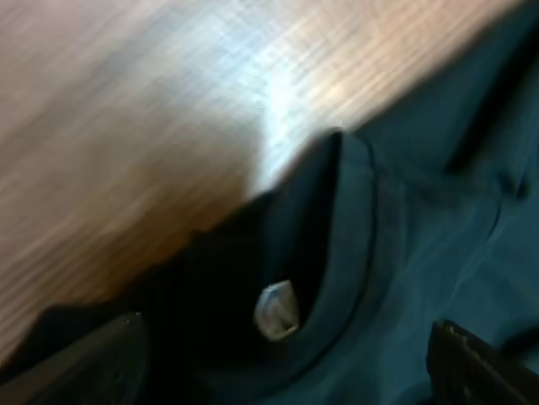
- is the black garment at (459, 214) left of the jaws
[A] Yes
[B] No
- B
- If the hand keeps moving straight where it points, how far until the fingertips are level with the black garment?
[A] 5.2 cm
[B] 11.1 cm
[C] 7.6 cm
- C
